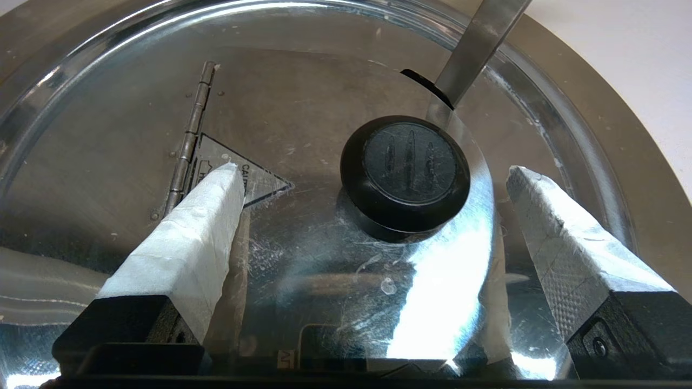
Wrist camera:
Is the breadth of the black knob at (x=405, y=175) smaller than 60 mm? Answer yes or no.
yes
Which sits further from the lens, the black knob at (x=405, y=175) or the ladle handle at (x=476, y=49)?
Farther: the ladle handle
